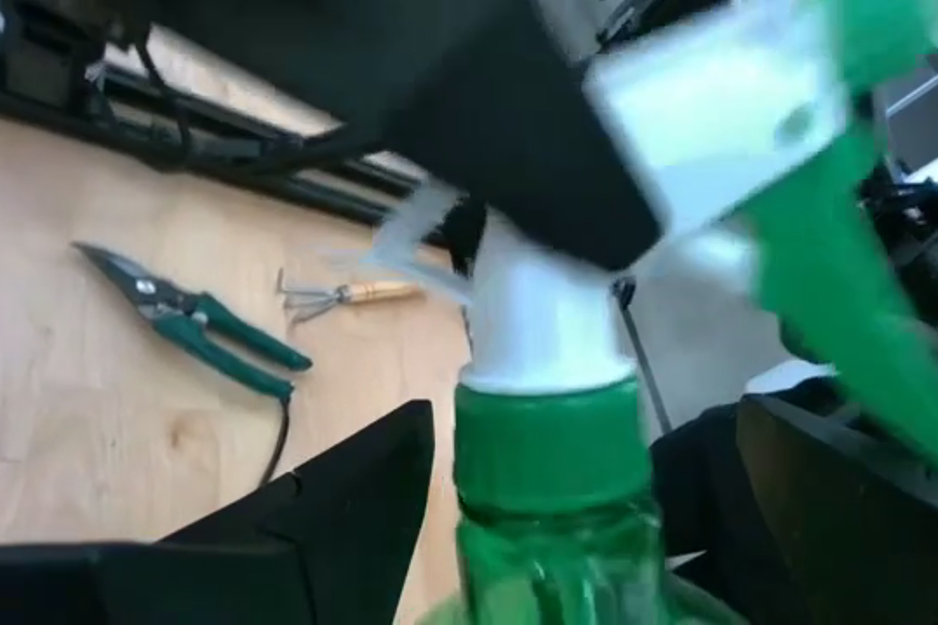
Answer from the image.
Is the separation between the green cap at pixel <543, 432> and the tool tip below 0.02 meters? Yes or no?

No

